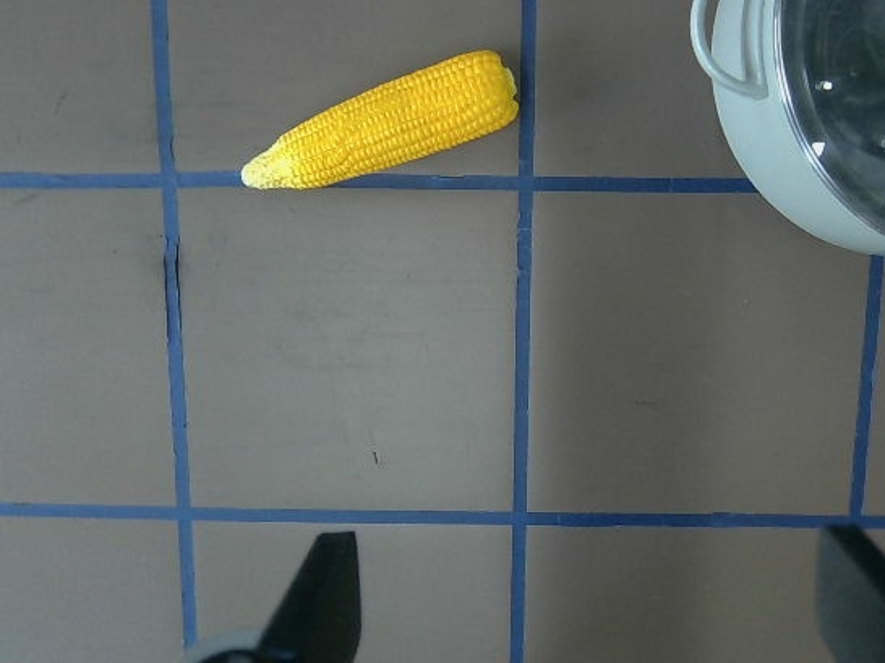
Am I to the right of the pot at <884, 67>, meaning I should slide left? no
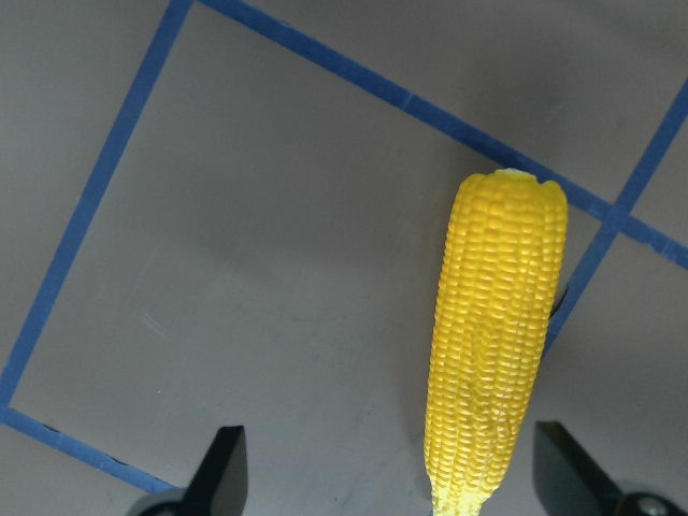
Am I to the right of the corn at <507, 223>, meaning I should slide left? no
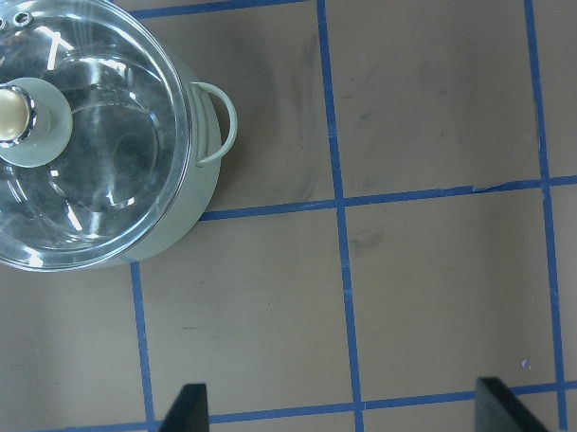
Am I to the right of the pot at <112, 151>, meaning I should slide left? yes
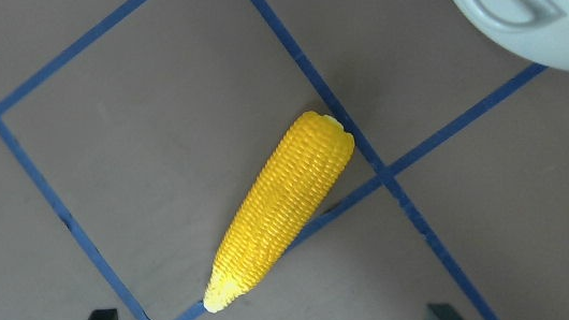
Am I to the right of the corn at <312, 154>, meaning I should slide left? no
